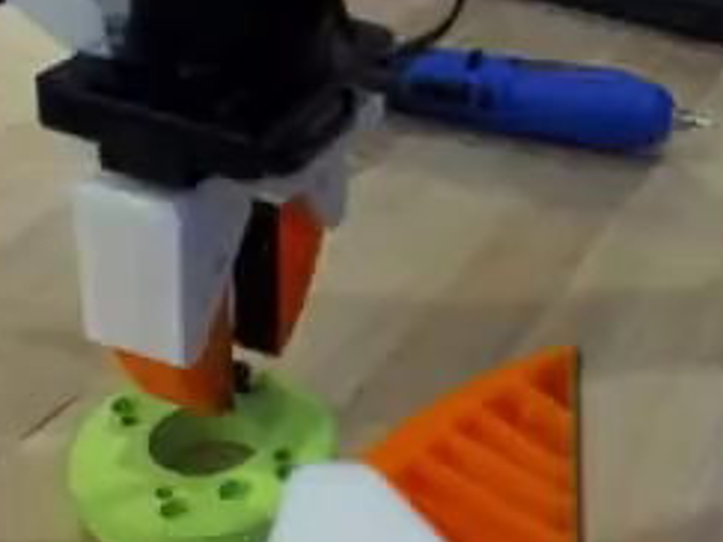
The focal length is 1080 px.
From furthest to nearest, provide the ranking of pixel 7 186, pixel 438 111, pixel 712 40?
pixel 712 40 > pixel 438 111 > pixel 7 186

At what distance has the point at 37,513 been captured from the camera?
15.33 inches

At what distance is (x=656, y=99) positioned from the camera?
0.595m

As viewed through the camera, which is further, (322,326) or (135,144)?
(322,326)

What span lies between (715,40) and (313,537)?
0.711m

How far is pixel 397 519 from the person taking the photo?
0.477ft

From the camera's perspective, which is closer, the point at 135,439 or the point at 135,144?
the point at 135,144

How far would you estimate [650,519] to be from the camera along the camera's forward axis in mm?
376

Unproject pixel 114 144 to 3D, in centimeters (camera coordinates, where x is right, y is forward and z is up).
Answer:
(-6.4, 30.9, 3.3)

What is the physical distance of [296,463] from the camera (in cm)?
37.9

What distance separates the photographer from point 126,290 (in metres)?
0.343

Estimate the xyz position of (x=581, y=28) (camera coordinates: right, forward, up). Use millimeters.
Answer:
(162, 792, 178)

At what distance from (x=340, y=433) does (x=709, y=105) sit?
1.269 feet

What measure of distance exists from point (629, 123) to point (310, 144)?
0.330 metres

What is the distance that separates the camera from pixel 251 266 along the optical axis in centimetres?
37.5

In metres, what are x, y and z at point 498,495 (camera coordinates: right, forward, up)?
(0.020, 0.158, -0.033)

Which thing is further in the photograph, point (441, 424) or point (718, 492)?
point (718, 492)

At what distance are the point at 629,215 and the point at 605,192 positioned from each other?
0.089 ft

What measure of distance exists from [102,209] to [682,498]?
0.729 ft

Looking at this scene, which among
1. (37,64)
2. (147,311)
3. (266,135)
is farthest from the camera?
(37,64)

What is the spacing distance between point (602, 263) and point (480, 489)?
378mm

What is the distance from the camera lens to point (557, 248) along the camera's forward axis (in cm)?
53.1

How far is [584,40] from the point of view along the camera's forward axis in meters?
0.769
